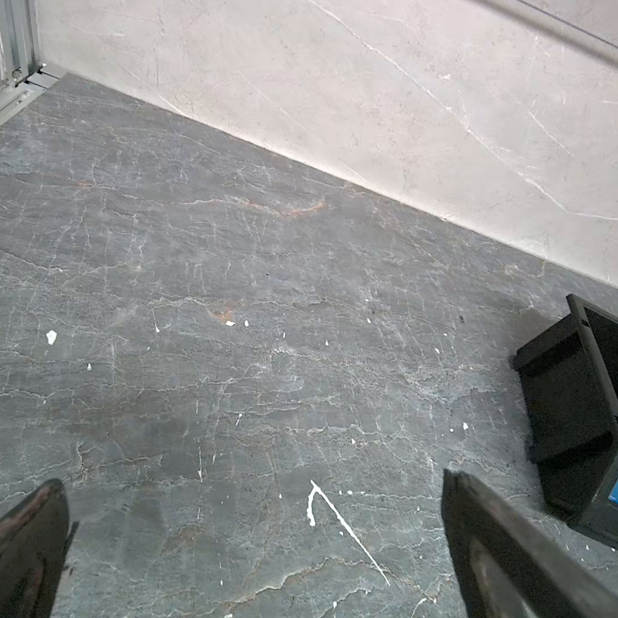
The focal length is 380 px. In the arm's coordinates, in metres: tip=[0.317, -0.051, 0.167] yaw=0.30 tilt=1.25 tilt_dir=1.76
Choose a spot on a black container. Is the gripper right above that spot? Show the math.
Black container: pixel (599, 371)
Where the gripper would land: (169, 603)
Offset right in the image ≈ 0.299 m
Offset up in the image ≈ 0.130 m
Image right, in the arm's axes = (cos(yaw), sin(yaw)) = (cos(0.30), sin(0.30)) = (0.955, 0.296)
Image up, in the arm's axes = (-sin(yaw), cos(yaw)) = (-0.296, 0.955)
Move = offset right × image right + offset up × image up = 0.299 × (0.955, 0.296) + 0.130 × (-0.296, 0.955) = (0.247, 0.213) m
Target = tip + move = (0.317, -0.051) + (0.247, 0.213) = (0.564, 0.162) m
Length of the move = √(0.247² + 0.213²) = 0.326 m
Lined up (within 0.02 m)? 0.326 ≥ 0.02, so no
